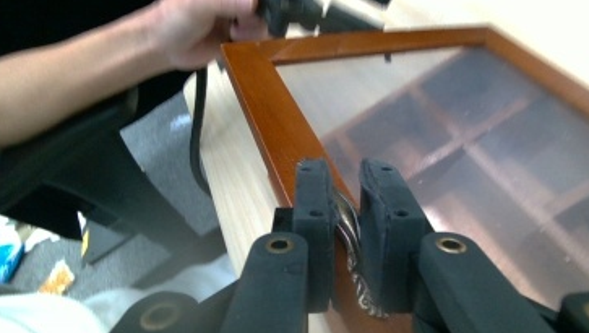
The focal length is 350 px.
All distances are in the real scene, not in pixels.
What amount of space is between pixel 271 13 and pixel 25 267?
2203 mm

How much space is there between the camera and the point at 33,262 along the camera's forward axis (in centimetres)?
185.2

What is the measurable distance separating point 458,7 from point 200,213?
1.276m

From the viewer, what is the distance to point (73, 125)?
1.208 feet

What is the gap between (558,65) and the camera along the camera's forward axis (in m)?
0.271

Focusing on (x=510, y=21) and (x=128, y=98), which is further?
(x=128, y=98)

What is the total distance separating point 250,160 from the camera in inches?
14.81

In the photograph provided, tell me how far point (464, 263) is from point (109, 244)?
179.6cm

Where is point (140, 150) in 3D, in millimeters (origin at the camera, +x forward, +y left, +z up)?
(1871, 797, 84)

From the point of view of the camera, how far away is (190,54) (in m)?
0.312

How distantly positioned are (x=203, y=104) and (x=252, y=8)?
7.56 inches

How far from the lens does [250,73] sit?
0.694 feet

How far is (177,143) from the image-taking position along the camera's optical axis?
5.754ft

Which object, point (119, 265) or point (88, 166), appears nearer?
point (88, 166)

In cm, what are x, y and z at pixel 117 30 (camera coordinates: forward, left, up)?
(31.9, 15.6, 12.1)

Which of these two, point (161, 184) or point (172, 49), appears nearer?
point (172, 49)

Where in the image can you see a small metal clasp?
(349, 241)

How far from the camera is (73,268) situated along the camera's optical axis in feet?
5.504
